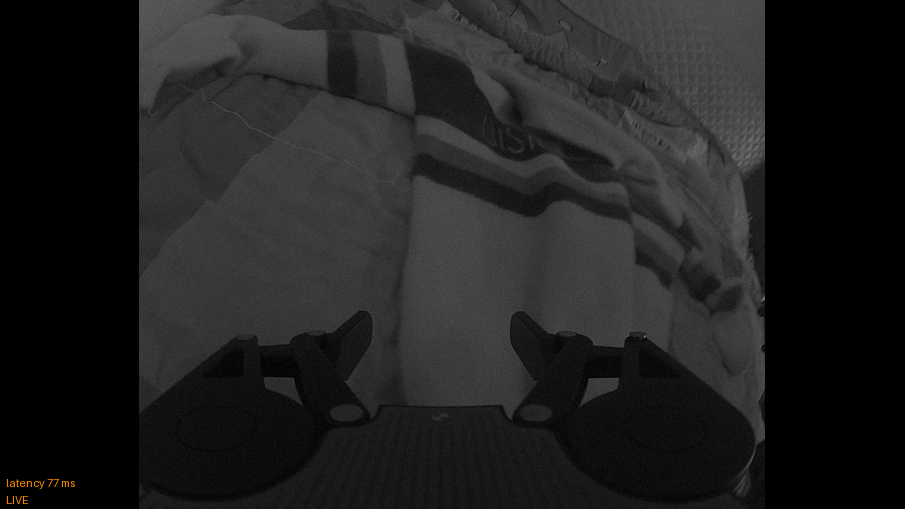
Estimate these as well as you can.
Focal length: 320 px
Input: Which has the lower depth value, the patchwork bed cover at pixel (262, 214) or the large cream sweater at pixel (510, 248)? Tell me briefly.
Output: That's the patchwork bed cover.
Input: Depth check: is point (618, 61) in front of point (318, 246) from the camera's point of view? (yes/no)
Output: No.
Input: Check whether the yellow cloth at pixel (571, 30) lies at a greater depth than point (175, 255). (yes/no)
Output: Yes.
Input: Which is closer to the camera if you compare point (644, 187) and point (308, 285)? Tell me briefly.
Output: Point (308, 285) is closest.
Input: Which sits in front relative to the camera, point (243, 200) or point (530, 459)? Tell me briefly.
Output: Point (530, 459) is closer.
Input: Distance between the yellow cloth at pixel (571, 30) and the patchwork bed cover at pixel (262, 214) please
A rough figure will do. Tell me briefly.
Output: They're about 1.08 m apart.
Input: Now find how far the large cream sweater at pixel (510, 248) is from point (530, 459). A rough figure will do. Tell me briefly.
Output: Roughly 0.26 m in a straight line.
